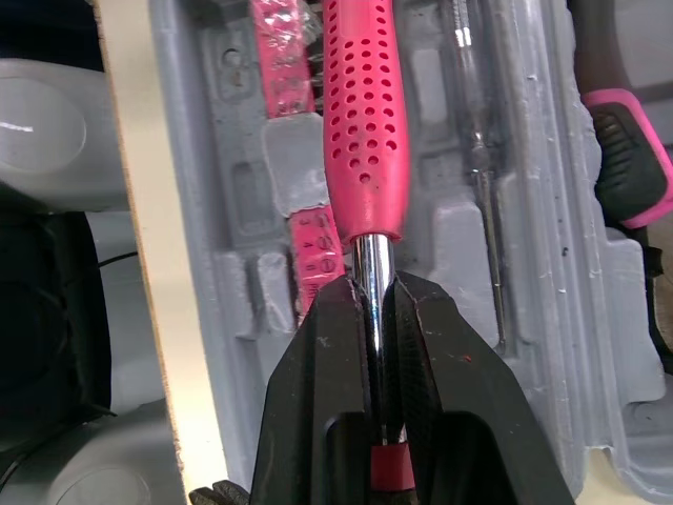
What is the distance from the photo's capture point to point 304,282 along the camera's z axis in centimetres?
14.1

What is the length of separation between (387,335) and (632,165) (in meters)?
0.098

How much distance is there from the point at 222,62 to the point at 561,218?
0.130 meters

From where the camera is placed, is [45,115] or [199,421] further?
[45,115]

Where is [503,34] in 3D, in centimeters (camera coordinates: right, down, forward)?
(5.2, -6.7, 12.6)

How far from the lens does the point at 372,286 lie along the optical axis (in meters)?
0.090

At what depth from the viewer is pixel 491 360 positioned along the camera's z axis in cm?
6.5

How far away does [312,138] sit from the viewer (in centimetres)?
13.8

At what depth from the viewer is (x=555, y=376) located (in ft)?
0.424

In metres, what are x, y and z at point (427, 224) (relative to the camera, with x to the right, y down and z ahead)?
(0.031, -0.010, 0.141)

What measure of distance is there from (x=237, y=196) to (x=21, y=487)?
23.1cm

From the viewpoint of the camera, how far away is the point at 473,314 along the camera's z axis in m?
0.135

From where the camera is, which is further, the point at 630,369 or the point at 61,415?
the point at 61,415

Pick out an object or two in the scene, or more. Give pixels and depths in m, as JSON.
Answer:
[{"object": "hammer", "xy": [363, 126], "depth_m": 0.098}]

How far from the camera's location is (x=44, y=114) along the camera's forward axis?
0.786ft

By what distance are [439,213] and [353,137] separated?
0.051 metres

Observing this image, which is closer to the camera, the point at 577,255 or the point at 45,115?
the point at 577,255

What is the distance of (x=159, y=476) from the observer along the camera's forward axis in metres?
0.267
